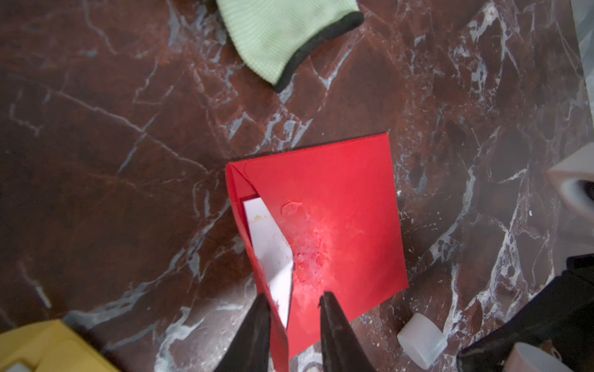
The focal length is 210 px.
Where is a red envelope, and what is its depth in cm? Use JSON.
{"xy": [324, 189], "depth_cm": 12.7}
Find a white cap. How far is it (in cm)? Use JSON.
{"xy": [421, 338], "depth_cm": 14.3}
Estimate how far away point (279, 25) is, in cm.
10.9
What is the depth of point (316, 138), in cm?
12.9
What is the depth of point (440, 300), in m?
0.177
